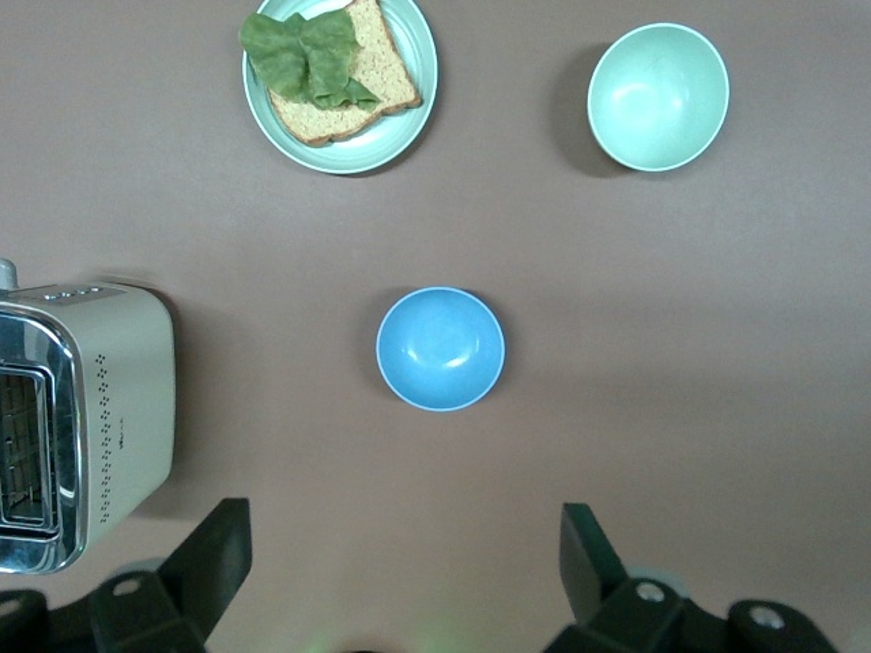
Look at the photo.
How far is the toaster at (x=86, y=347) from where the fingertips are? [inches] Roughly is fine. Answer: That's about 16in.
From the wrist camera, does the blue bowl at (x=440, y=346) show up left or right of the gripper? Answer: That's right.
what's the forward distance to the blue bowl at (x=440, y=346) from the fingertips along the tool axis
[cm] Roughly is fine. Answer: 44cm or so.
